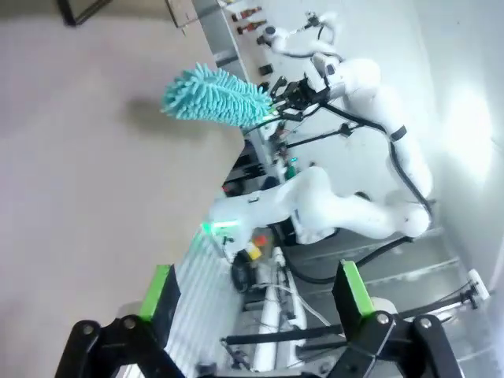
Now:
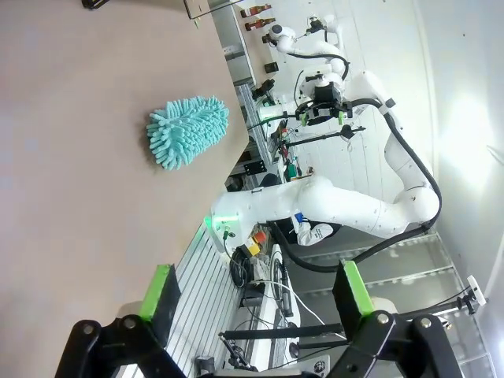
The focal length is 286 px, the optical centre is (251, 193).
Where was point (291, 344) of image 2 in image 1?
[295, 346]
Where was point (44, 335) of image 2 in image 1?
[41, 346]
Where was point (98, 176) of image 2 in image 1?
[89, 190]
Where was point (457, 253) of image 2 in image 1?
[461, 247]
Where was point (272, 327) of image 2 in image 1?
[274, 330]
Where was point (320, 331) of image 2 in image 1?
[322, 333]
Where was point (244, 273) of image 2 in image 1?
[245, 278]
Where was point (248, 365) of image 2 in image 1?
[251, 369]
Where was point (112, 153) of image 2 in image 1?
[102, 166]
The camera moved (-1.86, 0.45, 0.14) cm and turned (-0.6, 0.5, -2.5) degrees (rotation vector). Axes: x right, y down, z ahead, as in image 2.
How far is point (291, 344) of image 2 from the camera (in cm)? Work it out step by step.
In image 1: (295, 346)
Lens distortion: too large to triangulate
Depth ~ 119.4 cm
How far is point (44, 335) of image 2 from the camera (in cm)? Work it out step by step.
In image 1: (41, 346)
Lens distortion: too large to triangulate
Depth ~ 19.9 cm
